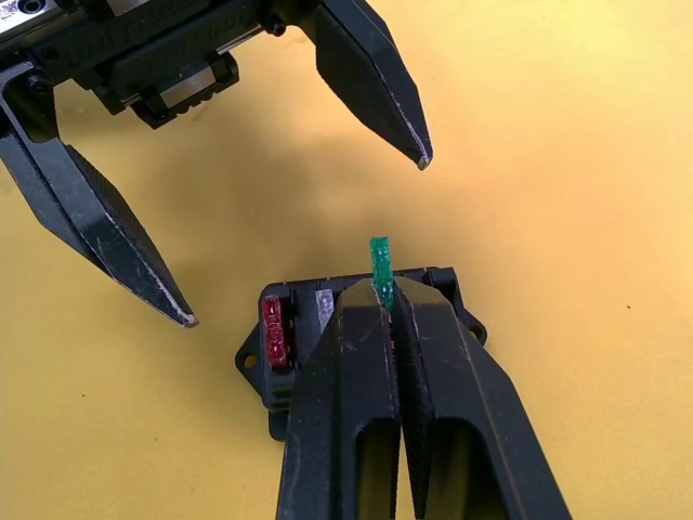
### The spot at (587,420) — depth?
(A) 0.132m (B) 0.085m (C) 0.204m
A

### distance the box at (285,358) and the green fuse at (380,271)
(A) 0.063m (B) 0.039m
B

### hey which is further back, the red fuse at (273,333) or the spot at (253,271)
(A) the red fuse at (273,333) (B) the spot at (253,271)
B

### Length of the straight line joining the red fuse at (273,333) and the spot at (293,287)?
0.016m

### How far does the spot at (49,83) lie from the point of view of this shot?
(A) 0.016m (B) 0.104m (C) 0.056m (D) 0.030m
B

